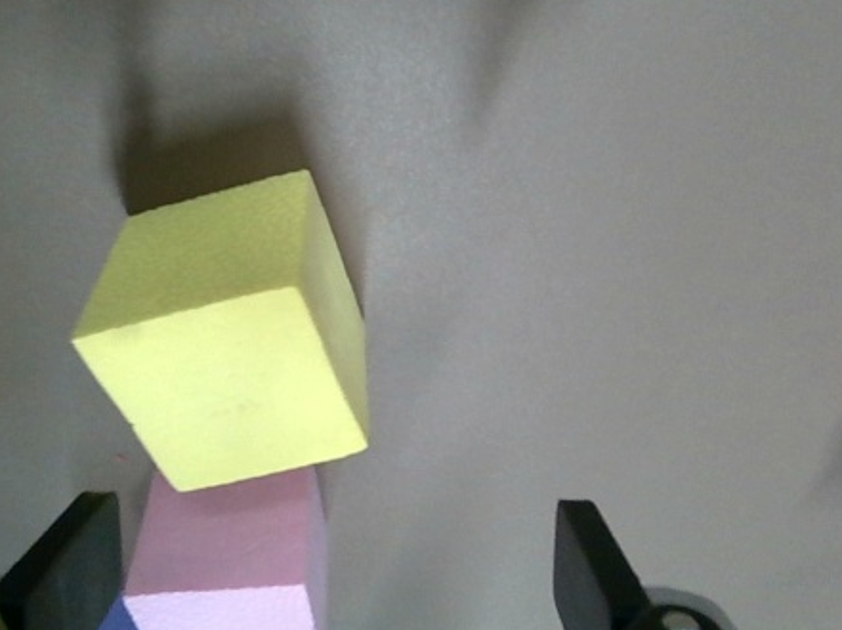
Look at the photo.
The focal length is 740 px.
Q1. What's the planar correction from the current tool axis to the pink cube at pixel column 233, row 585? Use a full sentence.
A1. In the gripper's frame, pointing the fingers straight at the pink cube at pixel column 233, row 585 calls for a shift of 40 mm left and 52 mm down.

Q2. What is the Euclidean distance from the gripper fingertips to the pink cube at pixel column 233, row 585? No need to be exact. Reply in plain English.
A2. Straight-line range from the fingertips to the pink cube at pixel column 233, row 585: 98 mm.

